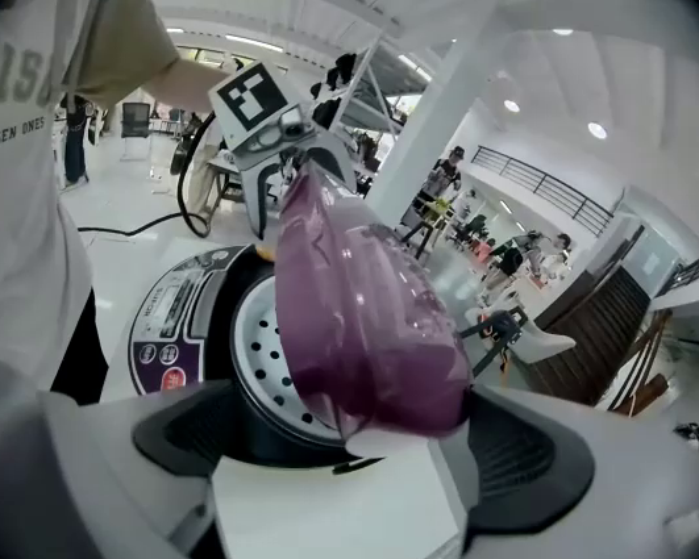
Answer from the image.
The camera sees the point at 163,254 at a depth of 1.4 ft.
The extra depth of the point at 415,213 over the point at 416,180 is 0.7 ft.
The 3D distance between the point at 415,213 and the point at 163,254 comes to 5.0 ft.
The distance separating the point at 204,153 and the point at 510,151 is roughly 23.2 ft.
